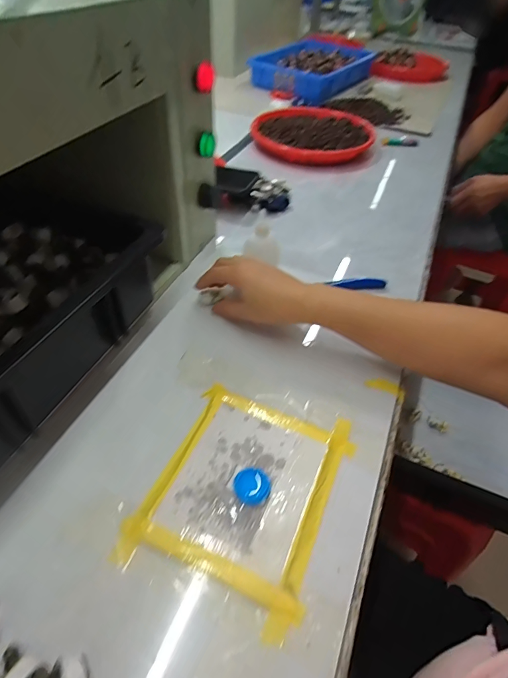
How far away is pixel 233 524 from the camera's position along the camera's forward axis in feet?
1.004

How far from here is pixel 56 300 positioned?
36.8cm

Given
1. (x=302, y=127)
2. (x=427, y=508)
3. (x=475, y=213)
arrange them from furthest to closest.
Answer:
(x=475, y=213) > (x=302, y=127) > (x=427, y=508)

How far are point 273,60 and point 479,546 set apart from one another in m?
1.295

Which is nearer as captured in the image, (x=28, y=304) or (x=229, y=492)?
(x=229, y=492)

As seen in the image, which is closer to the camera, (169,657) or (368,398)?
(169,657)

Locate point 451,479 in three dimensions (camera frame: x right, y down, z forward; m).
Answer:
(0.252, 0.180, 0.503)

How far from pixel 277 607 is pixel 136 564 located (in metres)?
0.104

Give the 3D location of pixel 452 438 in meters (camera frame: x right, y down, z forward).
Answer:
(0.315, 0.158, 0.627)

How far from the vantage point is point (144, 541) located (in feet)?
0.966

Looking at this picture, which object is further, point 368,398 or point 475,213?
point 475,213

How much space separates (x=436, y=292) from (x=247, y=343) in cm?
121.5

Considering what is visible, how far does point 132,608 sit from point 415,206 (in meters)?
0.669

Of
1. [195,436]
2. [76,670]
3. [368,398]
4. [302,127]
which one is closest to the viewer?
[76,670]

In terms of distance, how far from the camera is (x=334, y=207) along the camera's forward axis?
66.1 cm

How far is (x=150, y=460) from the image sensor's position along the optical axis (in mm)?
336

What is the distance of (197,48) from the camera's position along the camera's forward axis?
40.0cm

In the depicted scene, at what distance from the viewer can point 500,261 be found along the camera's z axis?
1133 millimetres

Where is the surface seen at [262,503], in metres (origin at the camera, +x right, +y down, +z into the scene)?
(0.007, 0.132, 0.317)

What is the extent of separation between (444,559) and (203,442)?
49.0 centimetres

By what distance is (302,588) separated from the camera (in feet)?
0.913

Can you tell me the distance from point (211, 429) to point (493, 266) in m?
1.119

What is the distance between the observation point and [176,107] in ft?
1.317
